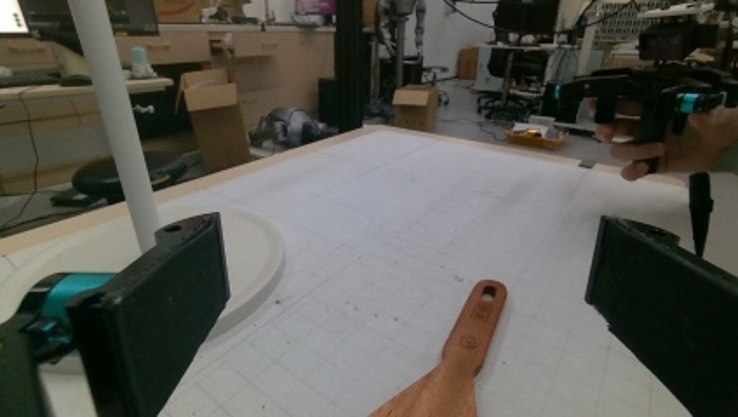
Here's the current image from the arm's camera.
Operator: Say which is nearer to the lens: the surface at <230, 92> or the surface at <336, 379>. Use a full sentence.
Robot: Looking at the surface at <230, 92> and the surface at <336, 379>, what sits nearer the lens is the surface at <336, 379>.
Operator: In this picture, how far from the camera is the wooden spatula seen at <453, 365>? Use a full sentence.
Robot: Seen from the camera, the wooden spatula seen at <453, 365> lies at a depth of 22.2 cm.
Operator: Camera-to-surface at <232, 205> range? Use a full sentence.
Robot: The camera sees the surface at <232, 205> at a depth of 43.7 cm.
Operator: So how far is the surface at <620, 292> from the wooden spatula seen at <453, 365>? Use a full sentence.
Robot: The vector from the surface at <620, 292> to the wooden spatula seen at <453, 365> has a length of 16.1 cm.
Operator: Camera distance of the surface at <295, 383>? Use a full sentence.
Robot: The surface at <295, 383> has a depth from the camera of 21.9 cm.
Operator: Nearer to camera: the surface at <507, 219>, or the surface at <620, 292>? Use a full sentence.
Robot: The nearer to the camera, of the surface at <507, 219> and the surface at <620, 292>, is the surface at <620, 292>.
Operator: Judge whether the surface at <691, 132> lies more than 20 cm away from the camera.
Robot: yes
